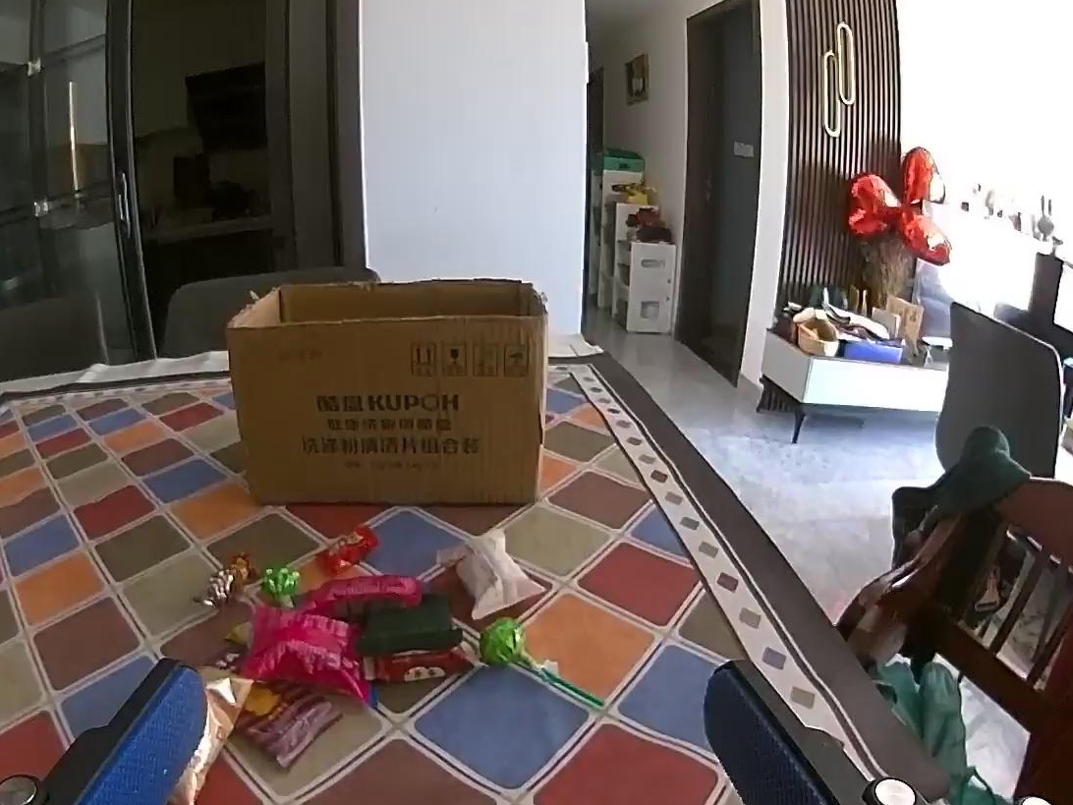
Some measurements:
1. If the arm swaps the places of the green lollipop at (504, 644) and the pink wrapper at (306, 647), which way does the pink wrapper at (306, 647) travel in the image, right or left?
Right
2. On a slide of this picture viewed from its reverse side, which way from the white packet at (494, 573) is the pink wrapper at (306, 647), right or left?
Right
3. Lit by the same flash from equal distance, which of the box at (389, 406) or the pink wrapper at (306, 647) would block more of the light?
The box
